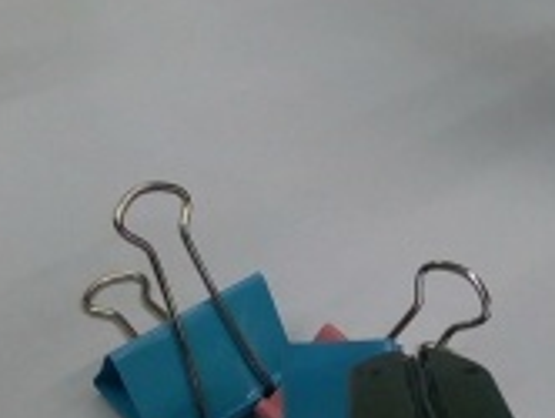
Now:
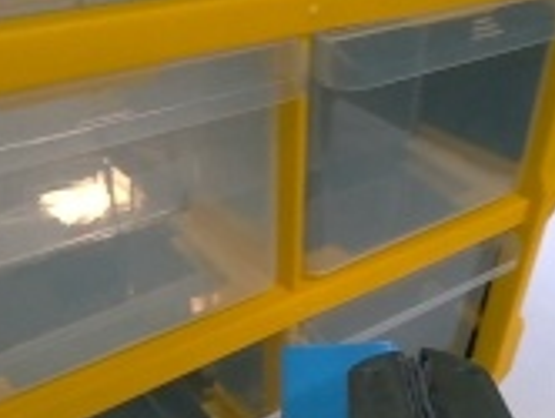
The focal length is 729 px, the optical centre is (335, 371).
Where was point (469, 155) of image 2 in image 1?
out of view
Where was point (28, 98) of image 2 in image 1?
out of view
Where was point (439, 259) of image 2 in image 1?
out of view
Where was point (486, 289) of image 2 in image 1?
out of view
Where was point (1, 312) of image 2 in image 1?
out of view
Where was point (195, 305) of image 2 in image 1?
out of view
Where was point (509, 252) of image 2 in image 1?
out of view
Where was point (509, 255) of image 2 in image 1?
out of view
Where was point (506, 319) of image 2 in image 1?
out of view
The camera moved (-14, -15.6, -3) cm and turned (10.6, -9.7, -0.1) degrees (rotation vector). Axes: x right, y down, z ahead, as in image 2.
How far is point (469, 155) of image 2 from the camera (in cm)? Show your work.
Same point in image 1: out of view, so can't triangulate
Depth by eye ~ 26.8 cm
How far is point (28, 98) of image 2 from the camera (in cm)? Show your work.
Same point in image 1: out of view, so can't triangulate
Depth by eye ~ 14.7 cm
